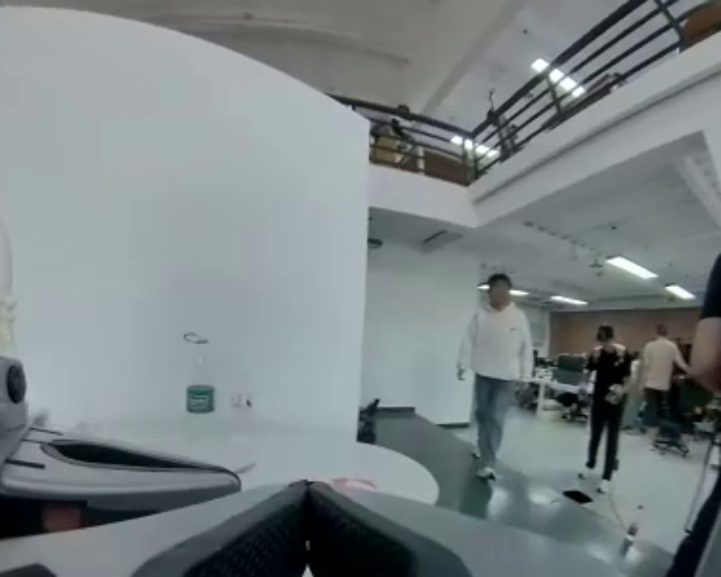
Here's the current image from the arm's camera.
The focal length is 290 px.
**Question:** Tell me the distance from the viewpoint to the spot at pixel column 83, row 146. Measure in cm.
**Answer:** 76.0

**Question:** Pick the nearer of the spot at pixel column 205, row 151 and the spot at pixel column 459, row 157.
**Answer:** spot at pixel column 205, row 151

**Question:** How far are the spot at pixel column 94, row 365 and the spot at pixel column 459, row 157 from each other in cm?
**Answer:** 377.7

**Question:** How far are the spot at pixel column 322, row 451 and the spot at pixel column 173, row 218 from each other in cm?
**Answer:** 89.5

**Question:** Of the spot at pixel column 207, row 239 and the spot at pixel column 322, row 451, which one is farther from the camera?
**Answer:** spot at pixel column 207, row 239

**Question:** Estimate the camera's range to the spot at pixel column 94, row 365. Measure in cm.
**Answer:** 68.0

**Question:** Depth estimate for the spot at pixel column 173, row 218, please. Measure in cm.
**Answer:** 86.0

